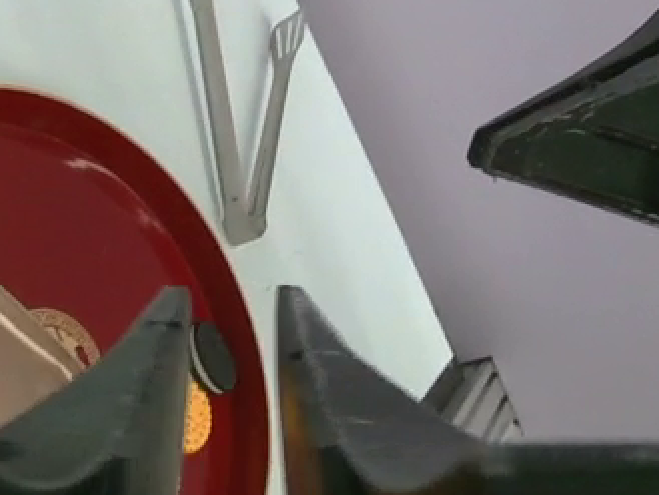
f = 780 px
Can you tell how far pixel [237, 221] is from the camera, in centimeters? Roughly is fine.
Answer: 57 centimeters
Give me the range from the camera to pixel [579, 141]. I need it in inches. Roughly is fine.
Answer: 10 inches
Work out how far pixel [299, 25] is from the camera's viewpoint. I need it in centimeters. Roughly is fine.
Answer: 73 centimeters
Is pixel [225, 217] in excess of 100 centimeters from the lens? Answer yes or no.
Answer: no
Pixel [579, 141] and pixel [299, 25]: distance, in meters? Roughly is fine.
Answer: 0.51 meters
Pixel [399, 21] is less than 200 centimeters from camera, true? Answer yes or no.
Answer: yes
